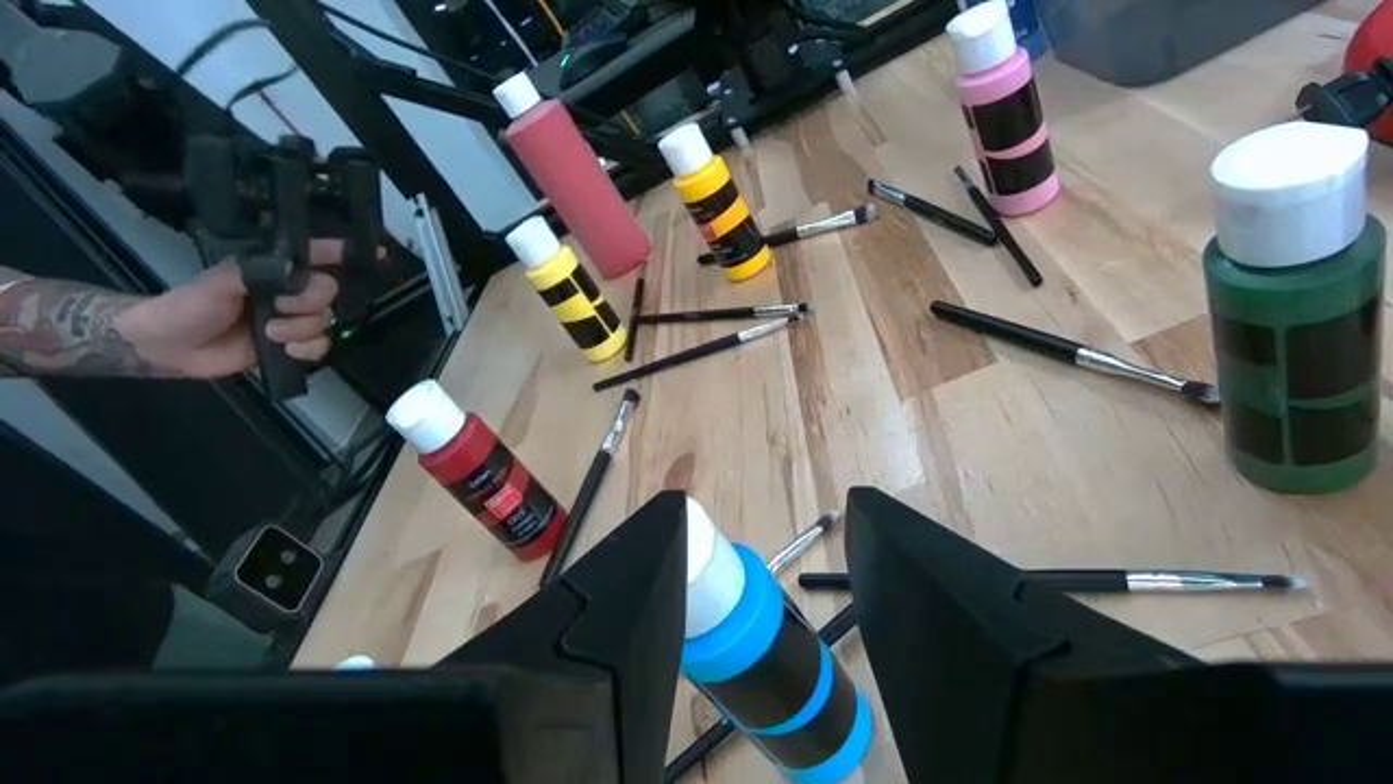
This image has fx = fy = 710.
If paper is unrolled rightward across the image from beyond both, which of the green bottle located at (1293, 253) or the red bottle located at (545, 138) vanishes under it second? the green bottle
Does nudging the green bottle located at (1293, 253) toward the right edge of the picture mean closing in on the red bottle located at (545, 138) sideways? no
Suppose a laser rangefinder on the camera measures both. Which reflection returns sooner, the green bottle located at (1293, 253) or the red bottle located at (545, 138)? the green bottle
